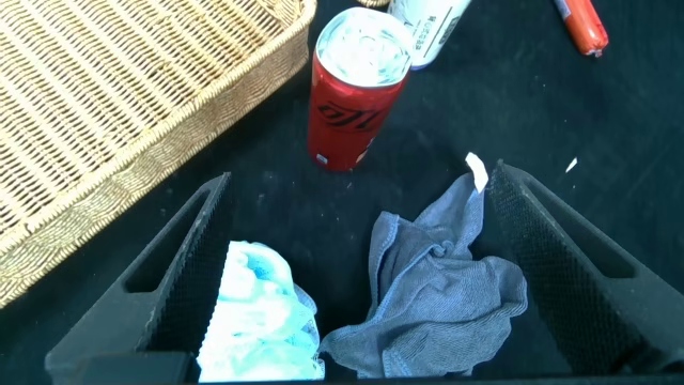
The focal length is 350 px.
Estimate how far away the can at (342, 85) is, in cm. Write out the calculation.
Actual size ≈ 5.0 cm
Edges: (313, 76), (394, 103)
Apparent size = √((394 − 313)² + (103 − 76)²) = 85 px
Distance = focal length × actual size ÷ apparent size = 350 × 5.0 ÷ 85 = 20.6 cm
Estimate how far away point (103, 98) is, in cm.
30.3
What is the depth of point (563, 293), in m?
0.084
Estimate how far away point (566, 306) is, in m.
0.083
